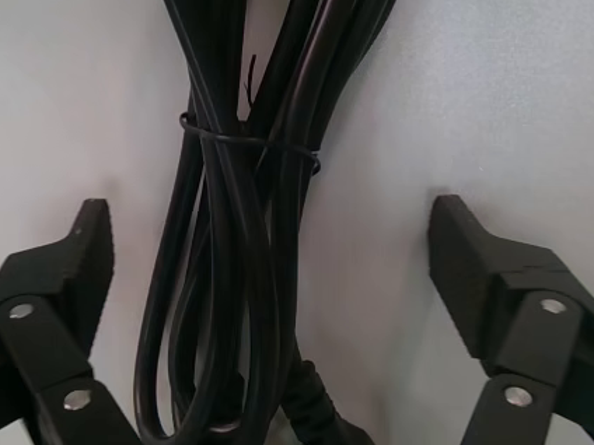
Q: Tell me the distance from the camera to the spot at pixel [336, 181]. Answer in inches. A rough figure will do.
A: 6 in.
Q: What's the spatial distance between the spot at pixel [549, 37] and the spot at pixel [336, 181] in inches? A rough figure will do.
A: 2 in.
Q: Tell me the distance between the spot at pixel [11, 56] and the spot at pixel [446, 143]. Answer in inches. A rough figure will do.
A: 5 in.
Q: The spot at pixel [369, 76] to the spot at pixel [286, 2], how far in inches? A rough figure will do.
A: 1 in.
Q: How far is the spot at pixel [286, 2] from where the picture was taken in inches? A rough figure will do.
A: 6 in.
